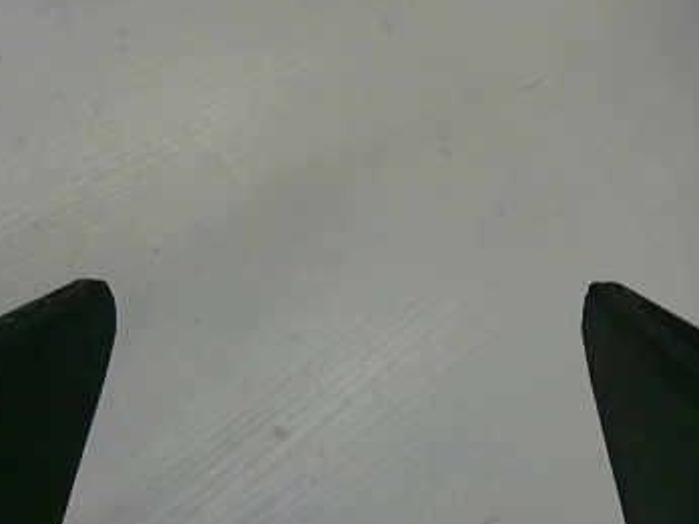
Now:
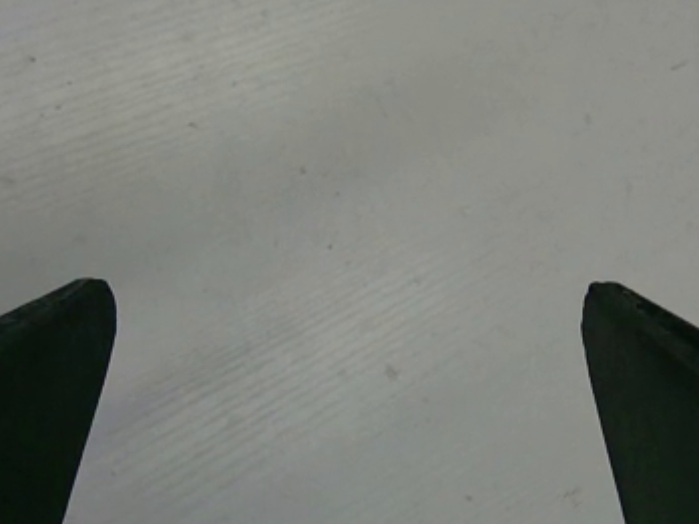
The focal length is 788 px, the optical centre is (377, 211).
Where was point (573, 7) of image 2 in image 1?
[413, 47]
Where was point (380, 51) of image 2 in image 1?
[220, 122]
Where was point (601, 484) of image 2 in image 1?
[521, 508]
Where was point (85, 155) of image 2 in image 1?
out of view
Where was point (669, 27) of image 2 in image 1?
[516, 50]
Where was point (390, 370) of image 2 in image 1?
[278, 430]
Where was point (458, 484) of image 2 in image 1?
out of view
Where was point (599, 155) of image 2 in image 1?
[463, 185]
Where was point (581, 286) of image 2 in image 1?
[466, 315]
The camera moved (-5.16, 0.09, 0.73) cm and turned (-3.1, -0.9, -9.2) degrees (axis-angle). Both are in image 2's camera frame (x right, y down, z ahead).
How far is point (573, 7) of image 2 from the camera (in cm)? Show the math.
In image 1: (413, 47)
Lens distortion: small
Corrected for the turn = (413, 47) rotated by (3.1, 0.9, 9.2) degrees = (455, 11)
Disparity in x = 455 − 573 = -118 px
Pixels from centre = 455 − 377 = 78 px
Depth = (focal length × move right − pixels from centre × move ahead) ÷ disparity = (788 × (-5.16) − 78 × 0.73) ÷ (-118) = (-4066.08 − 56.94) ÷ (-118) = -4123.02 ÷ (-118) = 34.9 cm
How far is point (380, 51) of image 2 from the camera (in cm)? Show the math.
In image 1: (220, 122)
Lens distortion: small
Corrected for the turn = (220, 122) rotated by (3.1, 0.9, 9.2) degrees = (251, 56)
Disparity in x = 251 − 380 = -129 px
Pixels from centre = 251 − 377 = -126 px
Depth = (focal length × move right − pixels from centre × move ahead) ÷ disparity = (788 × (-5.16) − (-126) × 0.73) ÷ (-129) = (-4066.08 − (-91.98)) ÷ (-129) = -3974.1 ÷ (-129) = 30.8 cm
